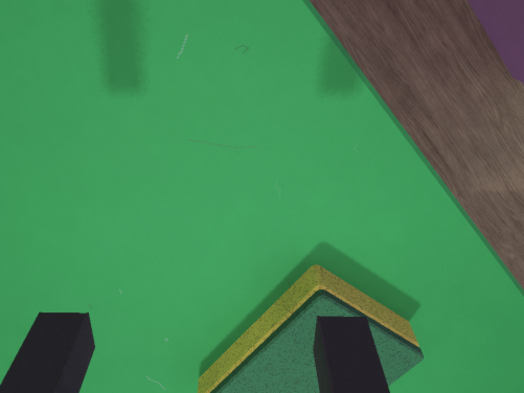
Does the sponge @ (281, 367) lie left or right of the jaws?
right
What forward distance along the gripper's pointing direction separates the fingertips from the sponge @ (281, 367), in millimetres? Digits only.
61
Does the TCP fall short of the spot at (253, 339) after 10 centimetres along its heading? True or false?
false
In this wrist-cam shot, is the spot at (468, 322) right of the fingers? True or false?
true
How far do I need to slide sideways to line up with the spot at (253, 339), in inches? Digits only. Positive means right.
0.6
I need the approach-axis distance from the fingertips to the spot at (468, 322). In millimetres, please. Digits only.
87
